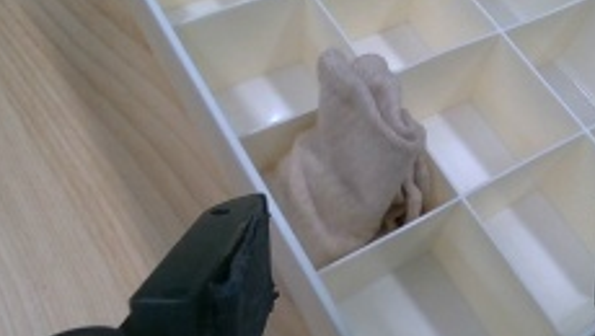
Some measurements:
From where the picture was taken, the spot at [166, 34] is about 7.4 inches away.
Relative to the camera, the spot at [500, 239] sits at a depth of 9.2 inches.
The 3D distance between the spot at [340, 241] and the spot at [278, 130] comes to 1.8 inches.
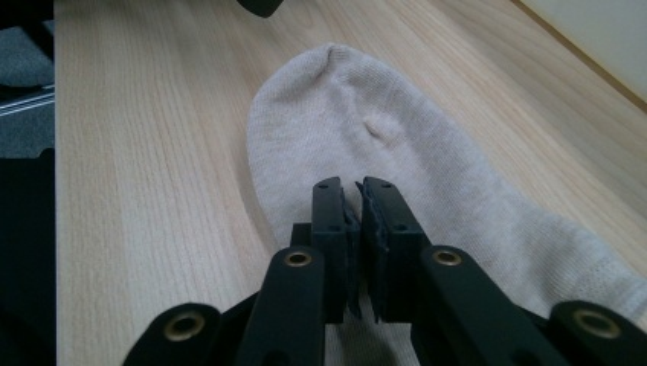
From where the picture was taken, the spot at [574, 104] is about 5.7 inches away.
Relative to the camera, the spot at [588, 252] sits at a depth of 3.5 inches.
The 3D distance between the spot at [238, 241] and the spot at [377, 83] comes to 3.3 inches.
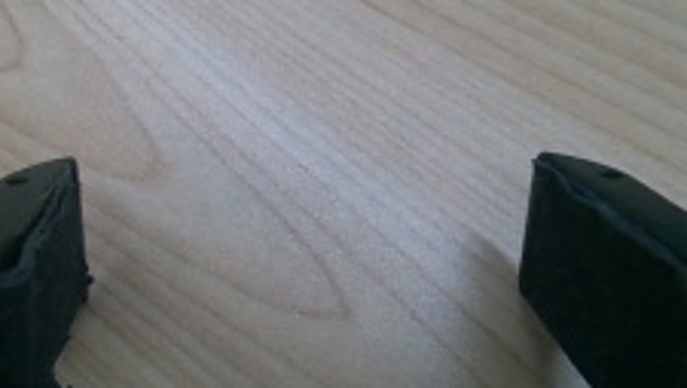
From where the picture was taken, the spot at [468, 303] is about 4.4 inches away.
Relative to the camera, the spot at [206, 117] sits at a depth of 4.7 inches.
The 3D distance between the spot at [206, 117] and the spot at [294, 261] comes to 1.2 inches.
